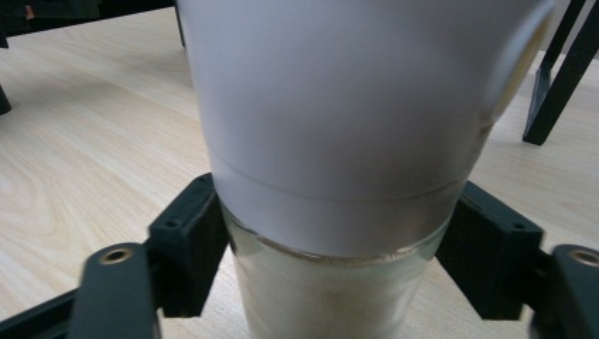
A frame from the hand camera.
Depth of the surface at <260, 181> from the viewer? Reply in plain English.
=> Close to 62 mm.
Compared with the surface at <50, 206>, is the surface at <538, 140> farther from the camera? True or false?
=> true
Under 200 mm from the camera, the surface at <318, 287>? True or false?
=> true
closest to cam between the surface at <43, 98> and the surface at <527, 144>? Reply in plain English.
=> It looks like the surface at <527, 144> is nearer.
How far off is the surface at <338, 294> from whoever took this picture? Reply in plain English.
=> I'd say 75 mm.
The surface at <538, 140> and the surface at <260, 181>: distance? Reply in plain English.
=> Around 360 mm, point to point.
